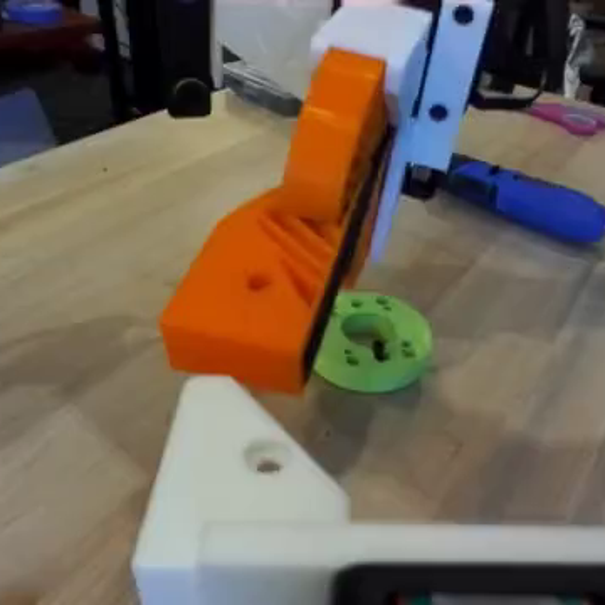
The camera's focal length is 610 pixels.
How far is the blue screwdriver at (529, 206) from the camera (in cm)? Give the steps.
Real span ≈ 4.3 cm
Endpoints: (523, 225), (539, 181)
Span in the image = √((539 − 523)² + (225 − 181)²) = 47 px
Distance from the camera = focal length × real span / span in the image = 610 × 4.3 / 47 = 55.8 cm
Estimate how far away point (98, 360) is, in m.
0.406
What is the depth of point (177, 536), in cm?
9.0
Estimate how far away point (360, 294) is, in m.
0.452
